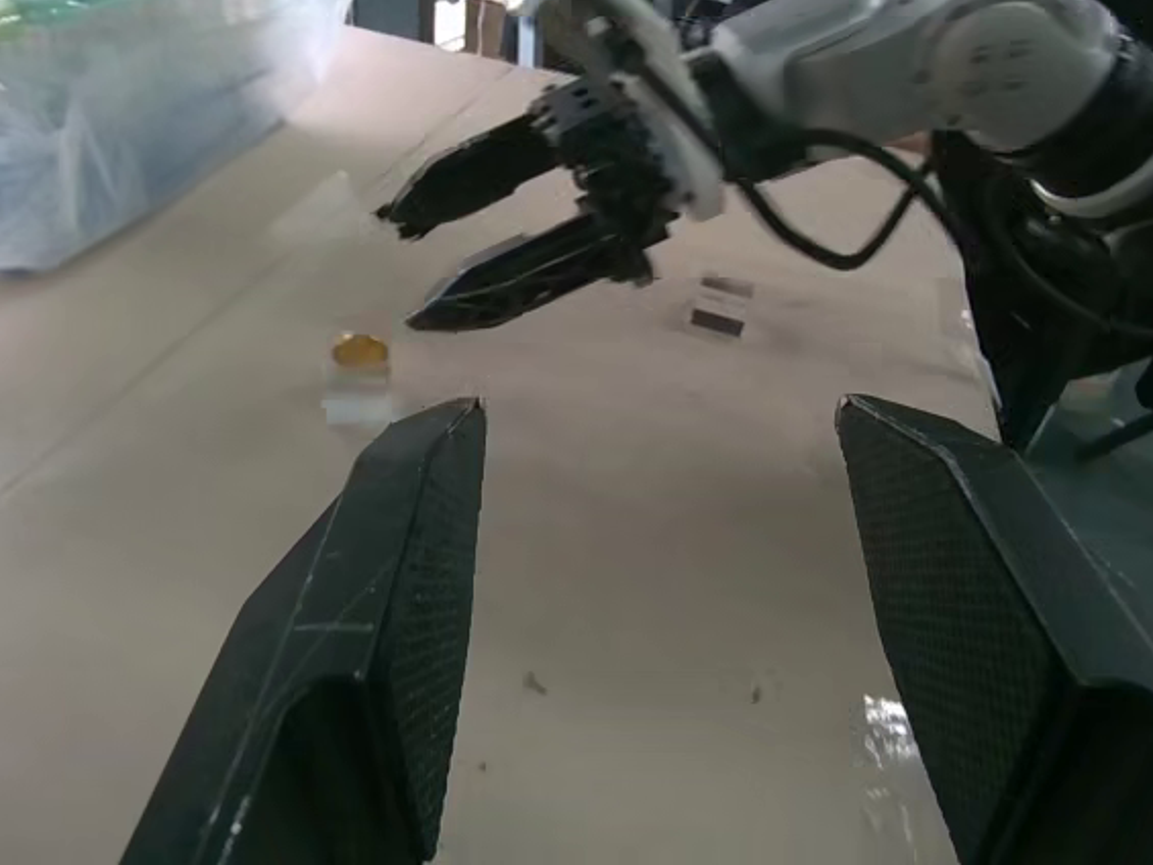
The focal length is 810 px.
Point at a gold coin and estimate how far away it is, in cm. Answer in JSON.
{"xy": [358, 349], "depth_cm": 33.1}
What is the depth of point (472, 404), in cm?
9.7
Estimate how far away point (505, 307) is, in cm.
28.8
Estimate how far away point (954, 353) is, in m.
0.414
